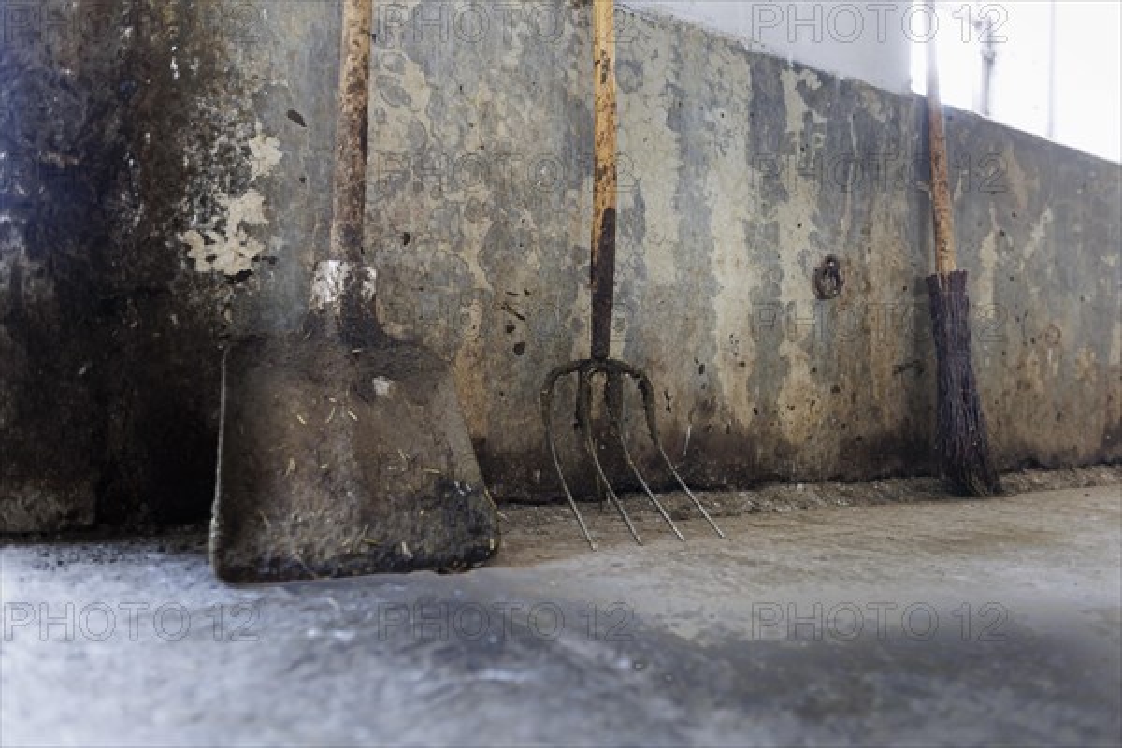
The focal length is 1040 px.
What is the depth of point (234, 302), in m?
1.34
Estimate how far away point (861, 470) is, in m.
1.88
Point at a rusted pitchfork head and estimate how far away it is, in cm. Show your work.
Position in the image: (616, 431)
Endpoints: (575, 361), (679, 539)
Apparent size = √((679 - 575)² + (539 - 361)²) = 206 px
True size ≈ 30.0 cm
Depth = focal length × true size / apparent size = 1040 × 30.0 / 206 = 151.5 cm
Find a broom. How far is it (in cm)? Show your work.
Position in the image: (954, 328)
Endpoints: (932, 2), (969, 492)
Apparent size = √((969 - 932)² + (492 - 2)²) = 491 px
True size ≈ 91.3 cm
Depth = focal length × true size / apparent size = 1040 × 91.3 / 491 = 193.4 cm
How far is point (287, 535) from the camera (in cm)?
113.5
